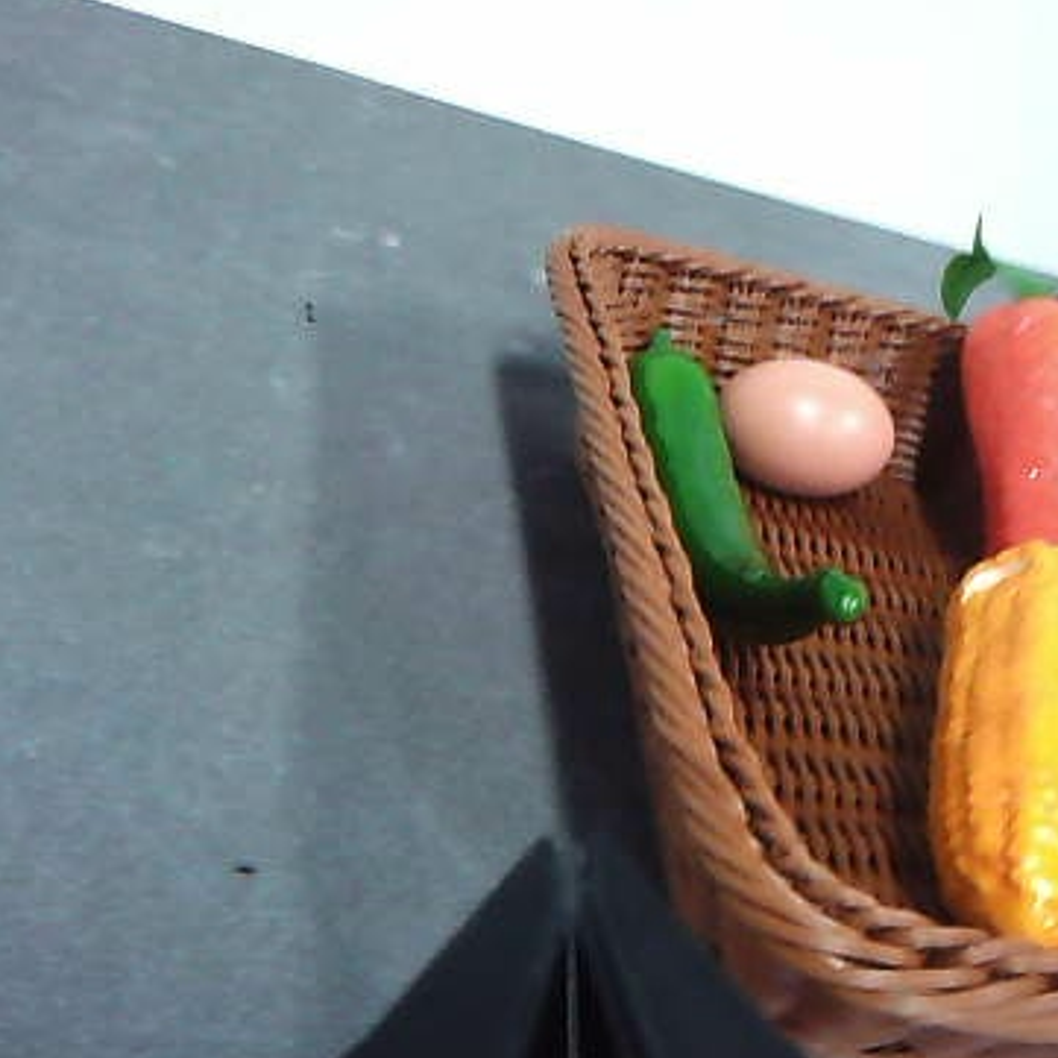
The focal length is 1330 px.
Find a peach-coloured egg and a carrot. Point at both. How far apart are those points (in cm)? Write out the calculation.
Peach-coloured egg: pixel (807, 432), depth ≈ 41.8 cm
Carrot: pixel (1030, 347), depth ≈ 43.3 cm
Offset across the image ≈ 8.0 cm
Depth offset = 43.3 − 41.8 = 1.5 cm
Straight-line distance = √(offset across the image² + depth offset²) = √(8.0² + 1.5²) = 8.1 cm
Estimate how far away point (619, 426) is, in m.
0.323
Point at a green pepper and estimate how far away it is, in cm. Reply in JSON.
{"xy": [769, 608], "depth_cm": 31.8}
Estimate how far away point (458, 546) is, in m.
0.377
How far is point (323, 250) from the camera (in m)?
0.512
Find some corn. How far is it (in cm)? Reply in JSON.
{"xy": [1041, 684], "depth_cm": 30.2}
